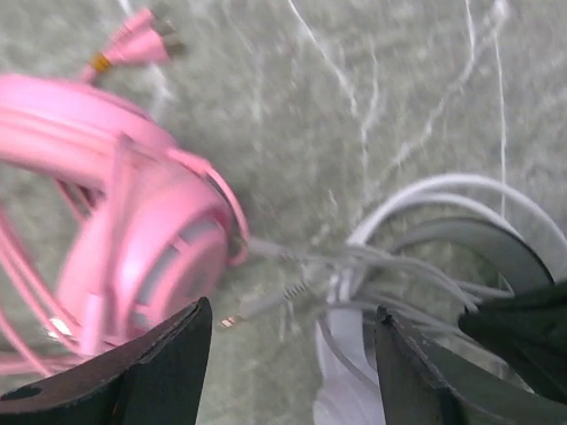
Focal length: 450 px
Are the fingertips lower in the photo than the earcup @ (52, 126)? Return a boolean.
True

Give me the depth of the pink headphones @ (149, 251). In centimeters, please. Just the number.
20.5

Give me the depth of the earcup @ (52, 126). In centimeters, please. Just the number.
20.2

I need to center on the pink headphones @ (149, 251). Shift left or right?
left

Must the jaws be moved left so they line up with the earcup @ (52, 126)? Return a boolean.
True

